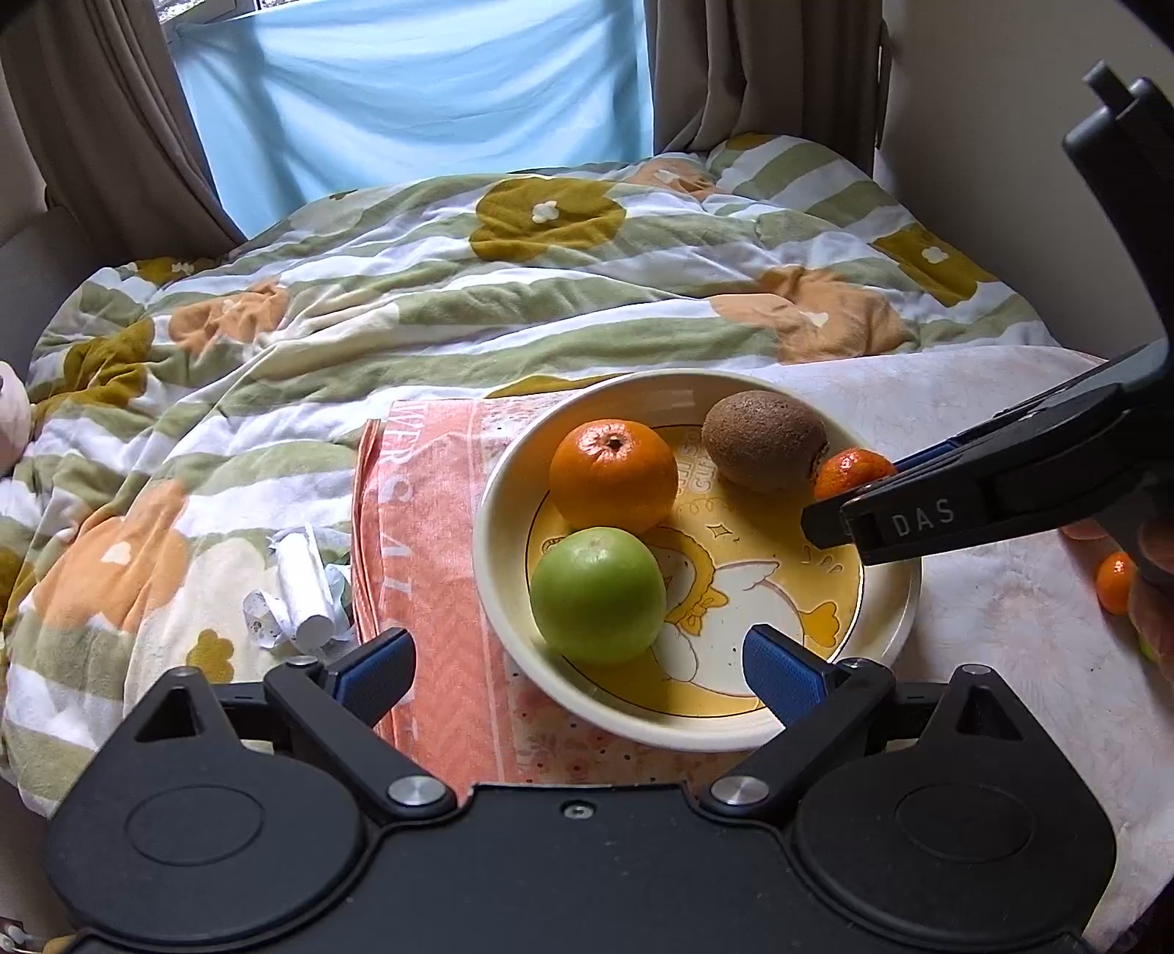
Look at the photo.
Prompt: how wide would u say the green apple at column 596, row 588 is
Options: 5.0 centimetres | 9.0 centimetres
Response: 5.0 centimetres

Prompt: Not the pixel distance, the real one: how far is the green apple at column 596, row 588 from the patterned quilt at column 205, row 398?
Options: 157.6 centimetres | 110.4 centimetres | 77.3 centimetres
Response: 77.3 centimetres

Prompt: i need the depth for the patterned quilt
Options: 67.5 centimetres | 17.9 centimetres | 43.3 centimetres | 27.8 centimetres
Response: 67.5 centimetres

